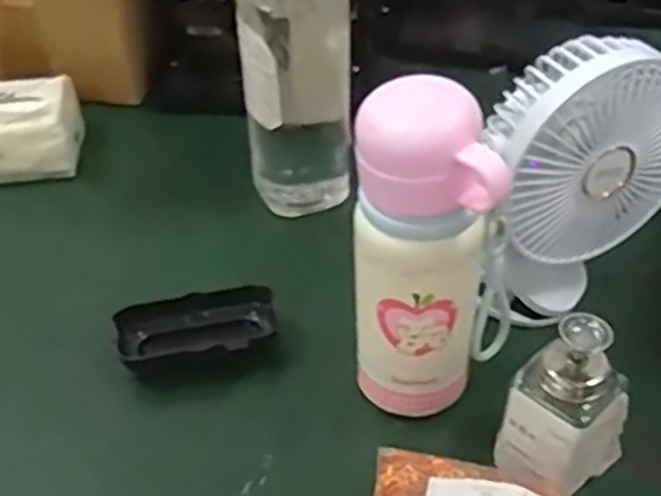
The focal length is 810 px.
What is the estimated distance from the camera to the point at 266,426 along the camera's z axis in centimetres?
52.1

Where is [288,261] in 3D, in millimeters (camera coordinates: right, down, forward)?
(-32, 13, 641)

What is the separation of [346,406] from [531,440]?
5.06 inches

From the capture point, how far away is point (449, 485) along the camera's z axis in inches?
16.78

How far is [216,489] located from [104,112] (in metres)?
0.44

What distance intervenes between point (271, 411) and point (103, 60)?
420 mm

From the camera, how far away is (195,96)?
31.71 inches

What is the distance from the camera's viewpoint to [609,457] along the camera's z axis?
47.0 centimetres

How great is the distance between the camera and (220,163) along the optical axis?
0.74 meters

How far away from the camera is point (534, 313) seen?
582 millimetres

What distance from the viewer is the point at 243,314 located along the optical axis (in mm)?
578

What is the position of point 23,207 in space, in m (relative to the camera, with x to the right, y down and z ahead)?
(-0.257, -0.031, 0.705)

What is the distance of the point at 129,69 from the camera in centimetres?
79.6

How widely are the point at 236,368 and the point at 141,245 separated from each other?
15.9cm

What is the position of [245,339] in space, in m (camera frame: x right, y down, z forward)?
(-0.057, 0.063, 0.545)

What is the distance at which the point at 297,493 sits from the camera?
47.7 cm
